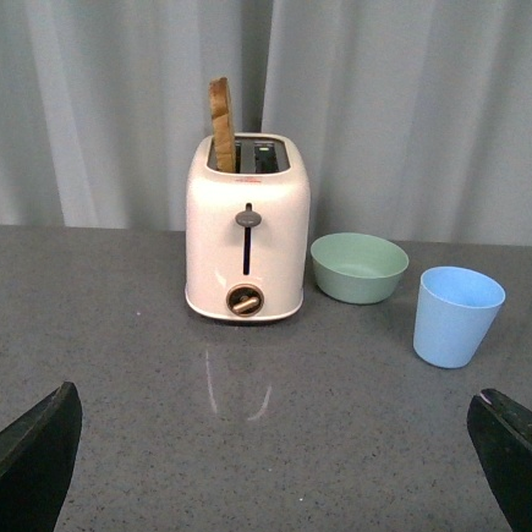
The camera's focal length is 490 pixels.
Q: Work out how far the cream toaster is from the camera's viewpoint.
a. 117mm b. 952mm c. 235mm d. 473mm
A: d
